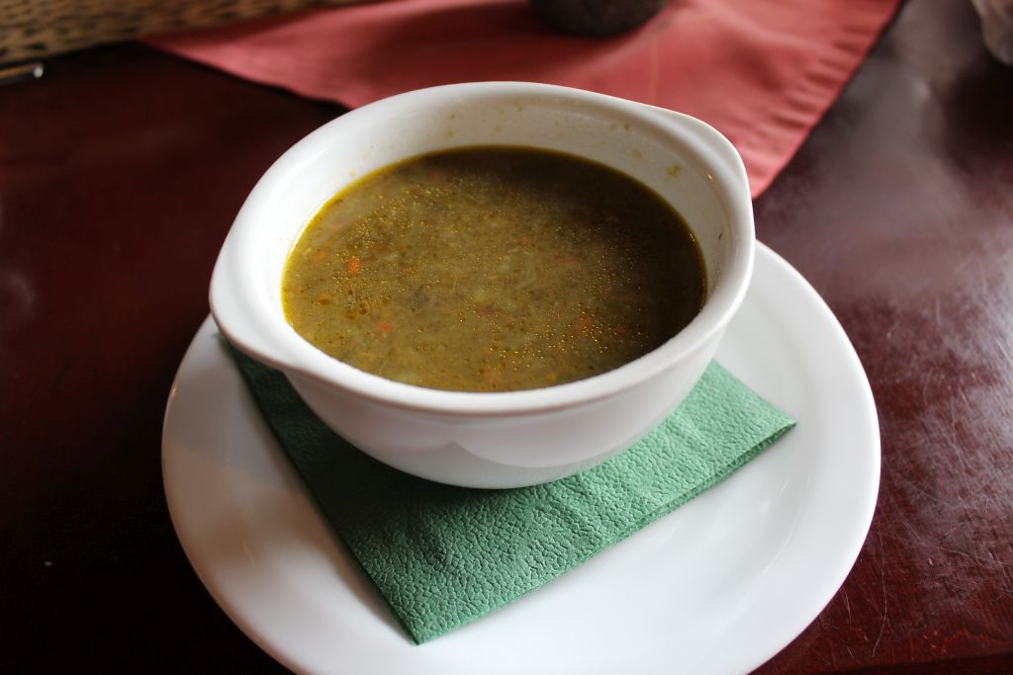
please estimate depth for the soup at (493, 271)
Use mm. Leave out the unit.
384
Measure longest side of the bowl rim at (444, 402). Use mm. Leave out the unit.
130
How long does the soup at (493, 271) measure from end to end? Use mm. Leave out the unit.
117
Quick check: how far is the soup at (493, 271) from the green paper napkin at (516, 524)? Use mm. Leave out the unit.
71
